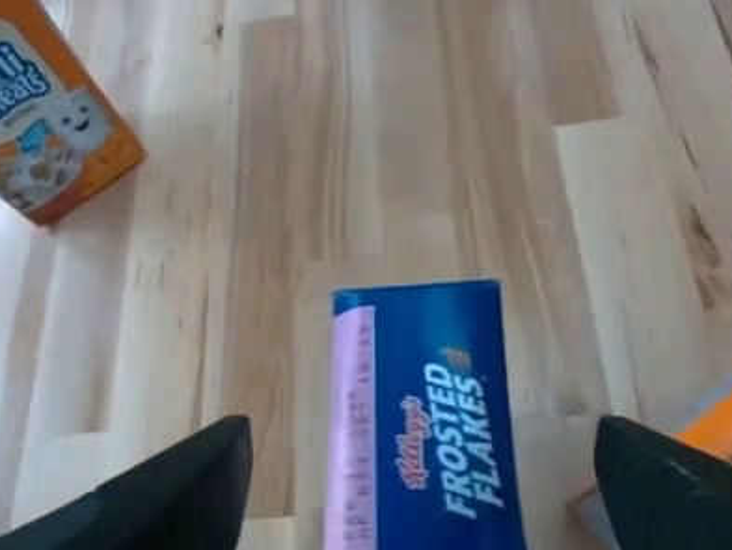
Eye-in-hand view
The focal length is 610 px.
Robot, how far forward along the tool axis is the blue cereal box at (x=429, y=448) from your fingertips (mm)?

Approximately 12 mm.

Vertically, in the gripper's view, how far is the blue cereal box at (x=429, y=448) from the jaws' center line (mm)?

Go 8 mm down.

